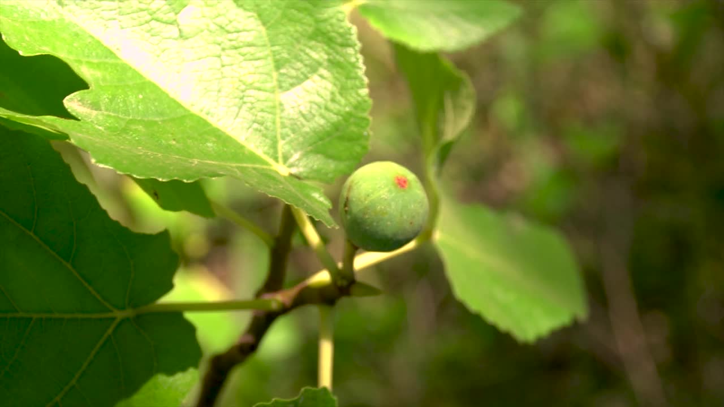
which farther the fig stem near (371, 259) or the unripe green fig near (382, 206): The fig stem.
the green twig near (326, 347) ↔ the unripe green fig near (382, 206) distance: 0.05 m.
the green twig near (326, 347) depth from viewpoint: 0.26 m.
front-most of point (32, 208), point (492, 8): Point (32, 208).
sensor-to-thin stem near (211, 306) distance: 0.25 m.
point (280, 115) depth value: 0.25 m.
